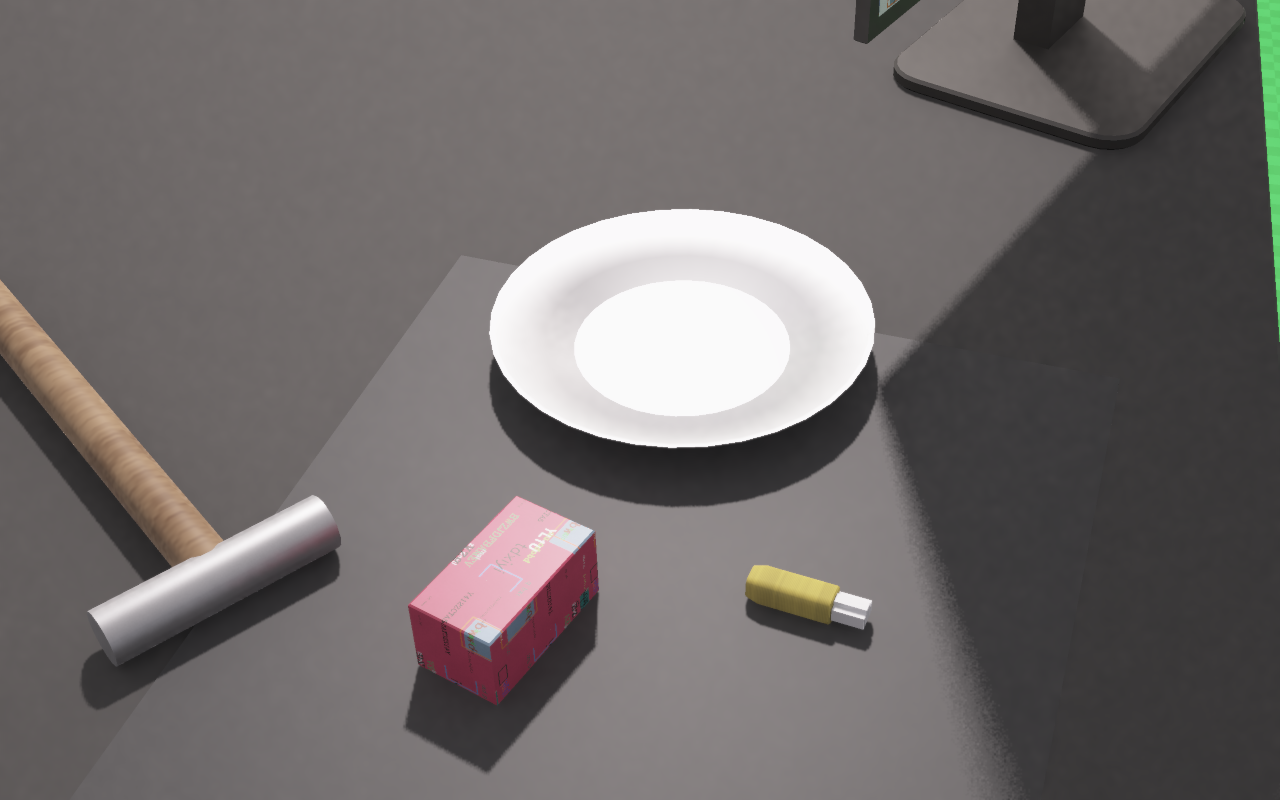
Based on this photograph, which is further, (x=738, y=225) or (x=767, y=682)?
(x=738, y=225)

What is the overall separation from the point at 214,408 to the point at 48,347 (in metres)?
0.091

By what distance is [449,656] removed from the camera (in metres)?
0.676

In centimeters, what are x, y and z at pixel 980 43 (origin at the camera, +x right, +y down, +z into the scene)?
(22.5, -23.6, 107.3)

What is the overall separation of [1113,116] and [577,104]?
0.335 metres

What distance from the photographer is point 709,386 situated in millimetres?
824

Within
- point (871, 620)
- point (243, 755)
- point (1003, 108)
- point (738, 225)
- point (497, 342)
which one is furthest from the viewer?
point (1003, 108)

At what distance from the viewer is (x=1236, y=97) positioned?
103.2 centimetres

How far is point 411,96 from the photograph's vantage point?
105.9 cm

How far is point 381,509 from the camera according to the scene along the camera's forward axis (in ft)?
2.521

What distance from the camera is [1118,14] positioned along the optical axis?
43.24 inches

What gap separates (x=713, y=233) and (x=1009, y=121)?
0.771ft

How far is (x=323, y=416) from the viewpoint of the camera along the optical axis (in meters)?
0.820

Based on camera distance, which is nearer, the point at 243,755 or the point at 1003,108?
the point at 243,755

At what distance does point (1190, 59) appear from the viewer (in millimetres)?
1050

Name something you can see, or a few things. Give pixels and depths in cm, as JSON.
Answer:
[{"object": "plate", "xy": [682, 328], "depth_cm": 86.0}, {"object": "hammer", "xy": [157, 508], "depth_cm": 73.7}]

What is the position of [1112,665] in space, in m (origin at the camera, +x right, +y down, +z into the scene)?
(0.200, 0.112, 0.687)

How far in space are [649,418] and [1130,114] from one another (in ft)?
1.322
